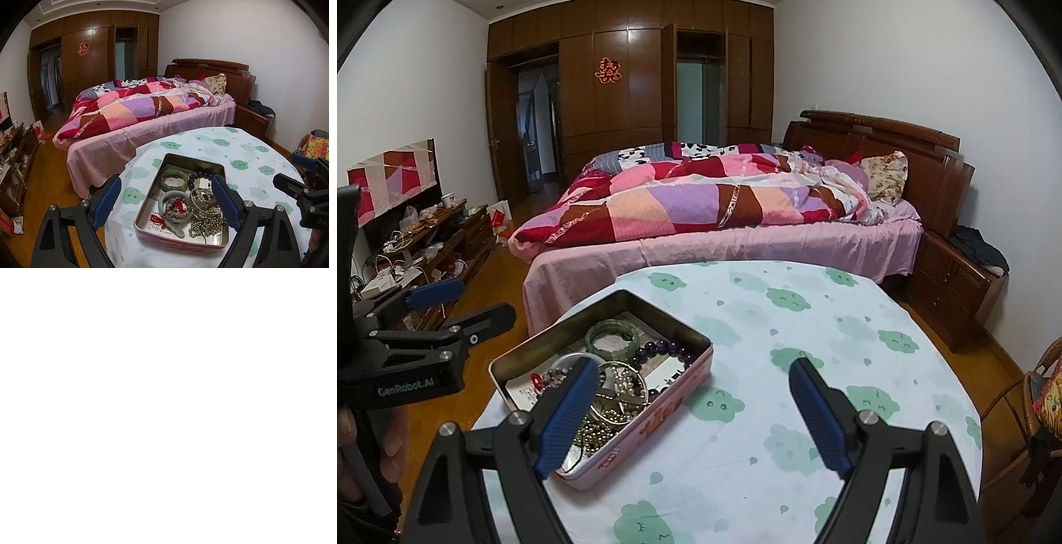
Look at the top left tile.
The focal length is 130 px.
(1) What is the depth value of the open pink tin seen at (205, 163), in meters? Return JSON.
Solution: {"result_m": 0.293}
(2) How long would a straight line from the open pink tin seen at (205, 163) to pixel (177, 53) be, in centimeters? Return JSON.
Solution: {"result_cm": 306.7}
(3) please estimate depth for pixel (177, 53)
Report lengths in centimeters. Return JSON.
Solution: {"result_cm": 247.4}
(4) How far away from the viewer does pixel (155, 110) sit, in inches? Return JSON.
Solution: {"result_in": 37.6}
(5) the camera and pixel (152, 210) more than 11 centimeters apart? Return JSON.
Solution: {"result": true}
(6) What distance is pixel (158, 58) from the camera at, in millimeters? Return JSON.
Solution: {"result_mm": 3045}
